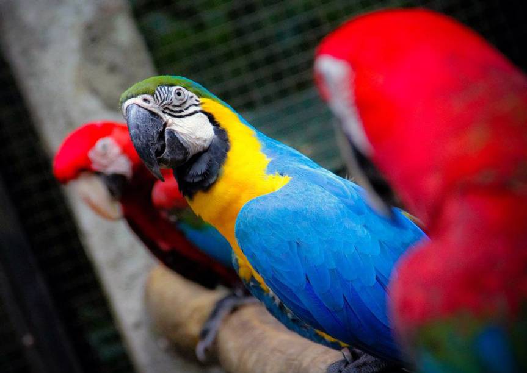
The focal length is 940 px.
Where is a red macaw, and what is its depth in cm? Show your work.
Pixel: (148, 211)
Edge pixels: (73, 132), (236, 306)
Apparent span = √((236 − 73)² + (306 − 132)²) = 238 px
True span ≈ 26.0 cm
Depth = focal length × true span ÷ apparent span = 940 × 26.0 ÷ 238 = 102.7 cm
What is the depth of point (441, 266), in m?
0.517
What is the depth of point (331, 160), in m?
1.238
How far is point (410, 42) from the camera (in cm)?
54.1
